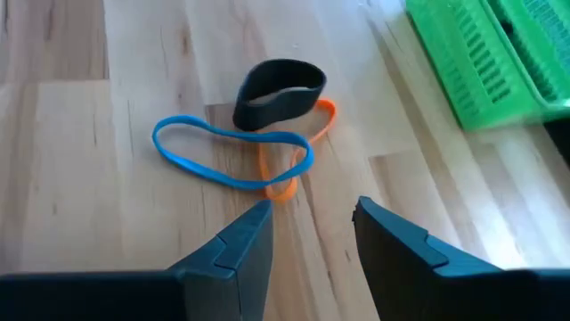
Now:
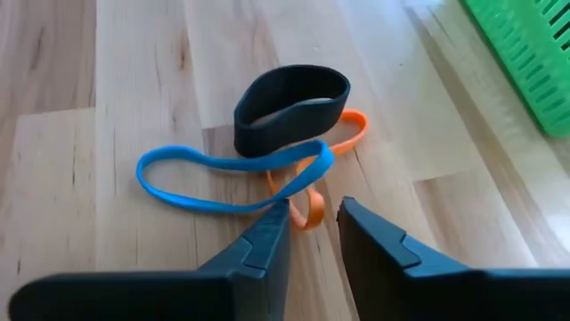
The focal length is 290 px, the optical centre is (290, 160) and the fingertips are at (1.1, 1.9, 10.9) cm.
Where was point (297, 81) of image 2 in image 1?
[285, 72]
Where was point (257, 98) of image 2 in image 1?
[254, 83]
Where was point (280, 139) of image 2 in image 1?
[269, 117]
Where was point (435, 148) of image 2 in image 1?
[384, 132]
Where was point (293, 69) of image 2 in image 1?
[282, 62]
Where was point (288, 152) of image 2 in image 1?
[279, 135]
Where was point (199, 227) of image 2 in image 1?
[206, 191]
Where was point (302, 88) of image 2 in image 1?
[288, 78]
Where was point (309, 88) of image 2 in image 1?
[294, 78]
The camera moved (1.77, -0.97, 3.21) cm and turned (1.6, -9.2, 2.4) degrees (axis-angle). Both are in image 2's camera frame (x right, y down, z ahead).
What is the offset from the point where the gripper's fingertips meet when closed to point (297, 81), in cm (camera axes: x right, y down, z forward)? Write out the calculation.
Same point in image 1: (285, 72)
Lens distortion: small
With the camera's turn undone = (285, 72) rotated by (-1.6, 9.2, -2.4) degrees = (328, 79)
Shift in x = 328 − 297 = 31 px
Pixels from centre = 328 − 290 = 38 px
Depth = (focal length × move right − pixels from centre × move ahead) ÷ shift = (290 × 1.77 − 38 × 3.21) ÷ 31 = (513.3 − 121.98) ÷ 31 = 391.32 ÷ 31 = 12.6 cm
Right of the camera = (x − centre x) × depth ÷ focal length = (297 − 290) × 12.6 ÷ 290 = 0.3 cm
Down from the camera = (y − centre y) × depth ÷ focal length = (81 − 160) × 12.6 ÷ 290 = -3.4 cm
From the fingertips = (right, down, depth) − fingertips = (0.3, -3.4, 12.6) − (1.1, 1.9, 10.9) = (-0.8, -5.3, 1.7) cm
Between the fingers? no
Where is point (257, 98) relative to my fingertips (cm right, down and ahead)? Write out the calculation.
Same point in image 1: (254, 83)
Lens distortion: small
With the camera's turn undone = (254, 83) rotated by (-1.6, 9.2, -2.4) degrees = (298, 93)
Shift in x = 298 − 257 = 41 px
Pixels from centre = 298 − 290 = 8 px
Depth = (focal length × move right − pixels from centre × move ahead) ÷ shift = (290 × 1.77 − 8 × 3.21) ÷ 41 = (513.3 − 25.68) ÷ 41 = 487.62 ÷ 41 = 11.9 cm
Right of the camera = (x − centre x) × depth ÷ focal length = (257 − 290) × 11.9 ÷ 290 = -1.4 cm
Down from the camera = (y − centre y) × depth ÷ focal length = (98 − 160) × 11.9 ÷ 290 = -2.5 cm
From the fingertips = (right, down, depth) − fingertips = (-1.4, -2.5, 11.9) − (1.1, 1.9, 10.9) = (-2.5, -4.4, 1.0) cm
Between the fingers? no
